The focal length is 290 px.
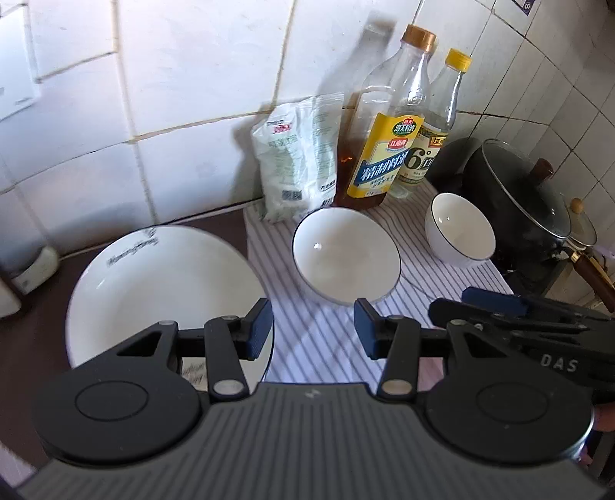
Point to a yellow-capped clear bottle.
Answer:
(434,127)

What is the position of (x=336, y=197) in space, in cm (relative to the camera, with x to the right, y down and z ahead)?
(3.8, -5.6, 40.9)

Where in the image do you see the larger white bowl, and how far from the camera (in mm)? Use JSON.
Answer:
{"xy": [346, 256], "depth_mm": 338}

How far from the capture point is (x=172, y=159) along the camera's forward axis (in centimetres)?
28.0

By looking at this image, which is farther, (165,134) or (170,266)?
(170,266)

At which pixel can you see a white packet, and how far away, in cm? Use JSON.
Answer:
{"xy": [296, 158], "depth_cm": 31.3}

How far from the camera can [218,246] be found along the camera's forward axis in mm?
278

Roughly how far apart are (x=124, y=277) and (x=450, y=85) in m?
0.452

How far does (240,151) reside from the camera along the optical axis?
0.319 metres

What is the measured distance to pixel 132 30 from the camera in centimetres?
14.9

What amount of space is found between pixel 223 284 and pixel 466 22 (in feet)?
1.496

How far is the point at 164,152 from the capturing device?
10.51 inches

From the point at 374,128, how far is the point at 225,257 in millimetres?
213

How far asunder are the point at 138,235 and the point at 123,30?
0.203 metres

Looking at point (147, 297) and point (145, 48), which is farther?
point (147, 297)

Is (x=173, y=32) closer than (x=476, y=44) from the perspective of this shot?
Yes

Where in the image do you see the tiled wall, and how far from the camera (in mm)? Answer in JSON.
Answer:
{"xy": [173, 96], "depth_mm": 222}

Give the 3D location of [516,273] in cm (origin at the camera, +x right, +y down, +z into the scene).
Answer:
(46.6, 8.3, 51.9)

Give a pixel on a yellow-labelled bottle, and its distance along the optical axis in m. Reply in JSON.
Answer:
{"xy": [388, 131], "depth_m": 0.299}

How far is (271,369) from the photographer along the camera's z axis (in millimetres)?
266

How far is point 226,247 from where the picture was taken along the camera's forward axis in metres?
0.277

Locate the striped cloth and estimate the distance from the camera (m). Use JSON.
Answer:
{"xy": [327, 327], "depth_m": 0.305}

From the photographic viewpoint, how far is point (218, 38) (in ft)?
0.641
